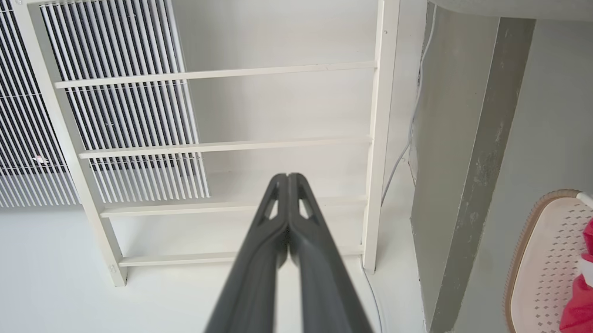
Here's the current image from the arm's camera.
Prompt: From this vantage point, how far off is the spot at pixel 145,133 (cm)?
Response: 81.9 cm

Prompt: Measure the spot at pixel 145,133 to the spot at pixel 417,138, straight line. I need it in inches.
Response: 33.6 in

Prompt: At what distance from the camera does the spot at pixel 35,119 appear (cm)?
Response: 89.6 cm

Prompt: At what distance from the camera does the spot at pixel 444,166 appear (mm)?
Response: 801 mm

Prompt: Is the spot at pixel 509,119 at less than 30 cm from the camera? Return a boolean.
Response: false

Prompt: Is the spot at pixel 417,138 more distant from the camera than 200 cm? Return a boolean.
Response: false

